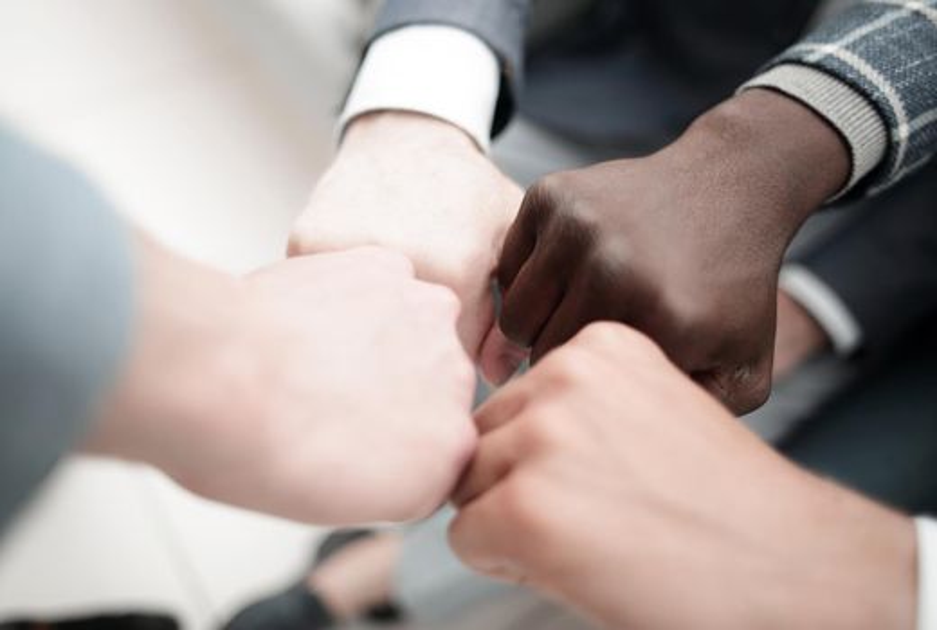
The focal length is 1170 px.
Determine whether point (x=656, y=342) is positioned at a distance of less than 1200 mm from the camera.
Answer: yes
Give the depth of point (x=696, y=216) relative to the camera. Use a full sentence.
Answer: As far as I can tell, point (x=696, y=216) is 505 mm from the camera.
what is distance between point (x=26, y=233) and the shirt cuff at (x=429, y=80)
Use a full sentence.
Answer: The distance separating point (x=26, y=233) and the shirt cuff at (x=429, y=80) is roughly 270 mm.
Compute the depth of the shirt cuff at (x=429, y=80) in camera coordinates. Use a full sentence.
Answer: From the viewpoint of this photo, the shirt cuff at (x=429, y=80) is 613 mm away.
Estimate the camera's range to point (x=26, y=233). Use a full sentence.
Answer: Looking through the camera, point (x=26, y=233) is about 396 mm away.
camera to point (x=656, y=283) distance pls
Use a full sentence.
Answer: Along the camera's viewing axis, point (x=656, y=283) is 487 mm out.
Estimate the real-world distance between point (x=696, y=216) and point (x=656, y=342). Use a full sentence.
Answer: The straight-line distance between point (x=696, y=216) and point (x=656, y=342) is 58 mm.
